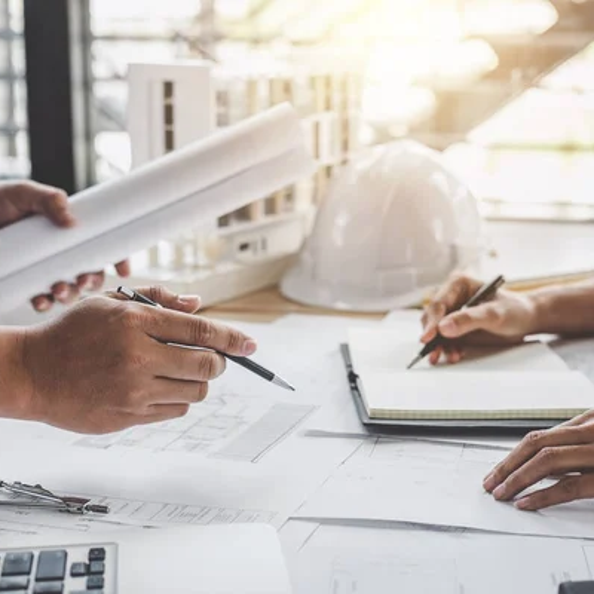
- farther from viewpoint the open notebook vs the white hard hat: the white hard hat
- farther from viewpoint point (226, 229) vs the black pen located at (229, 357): point (226, 229)
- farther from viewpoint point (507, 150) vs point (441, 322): point (507, 150)
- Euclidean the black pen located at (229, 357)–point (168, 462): 9 cm
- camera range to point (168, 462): 115 cm
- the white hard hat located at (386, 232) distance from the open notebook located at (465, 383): 36 cm
